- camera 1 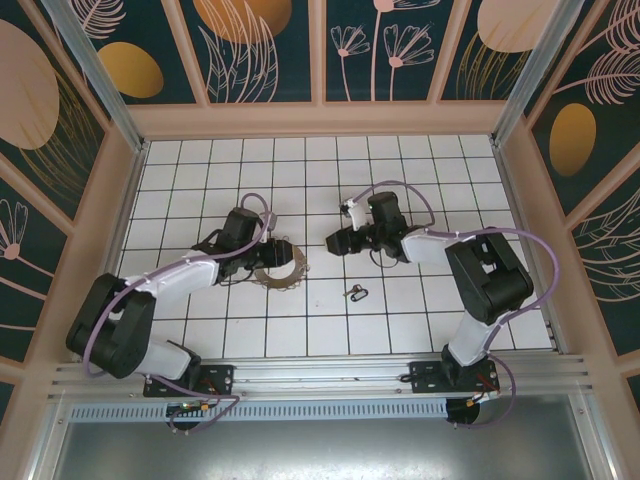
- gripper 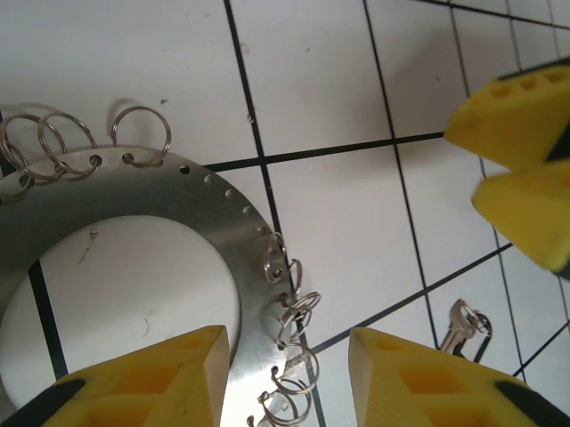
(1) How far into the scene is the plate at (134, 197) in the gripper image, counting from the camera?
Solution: 140mm
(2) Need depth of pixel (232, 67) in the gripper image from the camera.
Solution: 169mm
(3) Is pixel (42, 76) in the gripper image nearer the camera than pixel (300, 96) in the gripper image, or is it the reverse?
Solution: Pixel (42, 76) in the gripper image
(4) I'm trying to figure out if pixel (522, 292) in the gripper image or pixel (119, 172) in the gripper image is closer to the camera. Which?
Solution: Pixel (119, 172) in the gripper image
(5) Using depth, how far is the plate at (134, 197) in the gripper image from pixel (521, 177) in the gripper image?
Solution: 148mm
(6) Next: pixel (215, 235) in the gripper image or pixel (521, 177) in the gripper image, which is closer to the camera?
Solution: Pixel (521, 177) in the gripper image
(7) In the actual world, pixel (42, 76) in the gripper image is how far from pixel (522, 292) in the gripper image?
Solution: 360mm
